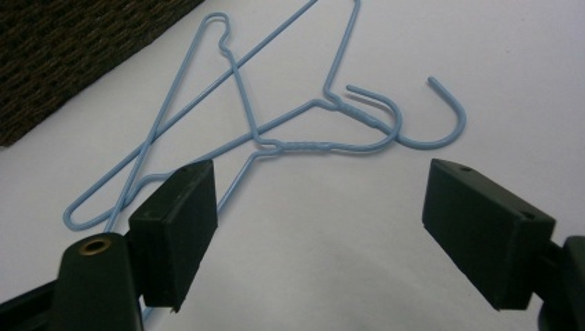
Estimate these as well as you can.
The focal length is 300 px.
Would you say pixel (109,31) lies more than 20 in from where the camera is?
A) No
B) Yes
A
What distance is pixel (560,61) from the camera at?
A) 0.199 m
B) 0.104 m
A
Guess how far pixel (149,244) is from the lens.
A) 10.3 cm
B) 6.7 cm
B
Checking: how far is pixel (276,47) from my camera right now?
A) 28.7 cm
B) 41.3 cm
A
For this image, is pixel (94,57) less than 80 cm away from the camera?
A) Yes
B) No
A
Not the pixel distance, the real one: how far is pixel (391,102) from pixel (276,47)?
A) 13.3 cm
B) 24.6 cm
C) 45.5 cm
A
